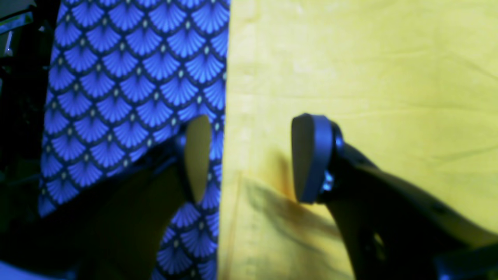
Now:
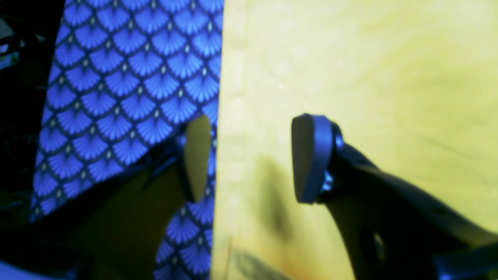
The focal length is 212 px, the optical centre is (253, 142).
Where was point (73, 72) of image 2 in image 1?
[71, 52]
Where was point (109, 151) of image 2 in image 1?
[110, 134]
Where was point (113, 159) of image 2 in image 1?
[114, 142]
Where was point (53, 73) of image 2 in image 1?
[53, 54]
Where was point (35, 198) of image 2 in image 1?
[41, 179]
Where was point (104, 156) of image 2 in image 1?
[105, 139]
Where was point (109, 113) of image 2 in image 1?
[109, 96]
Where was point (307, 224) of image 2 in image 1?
hidden
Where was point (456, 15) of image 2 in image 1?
out of view
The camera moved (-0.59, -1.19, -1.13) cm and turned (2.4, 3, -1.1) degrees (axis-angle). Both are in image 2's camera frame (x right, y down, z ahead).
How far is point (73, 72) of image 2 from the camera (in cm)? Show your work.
Match in image 1: (71, 52)
Lens distortion: small
Corrected for the turn = (71, 52) rotated by (-2.4, -3, 1.1) degrees = (56, 55)
Parallax in x = 56 - 73 = -17 px
Pixels from centre = 56 - 253 = -197 px
Depth = (focal length * move right - pixels from centre * move ahead) / parallax = (212 * (-0.59) - (-197) * (-1.13)) / (-17) = (-125.08 - 222.61) / (-17) = -347.69 / (-17) = 20.5 cm
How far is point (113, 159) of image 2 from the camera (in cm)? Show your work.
Match in image 1: (114, 142)
Lens distortion: small
Corrected for the turn = (114, 142) rotated by (-2.4, -3, 1.1) degrees = (97, 148)
Parallax in x = 97 - 113 = -16 px
Pixels from centre = 97 - 253 = -156 px
Depth = (focal length * move right - pixels from centre * move ahead) / parallax = (212 * (-0.59) - (-156) * (-1.13)) / (-16) = (-125.08 - 176.28) / (-16) = -301.36 / (-16) = 18.8 cm
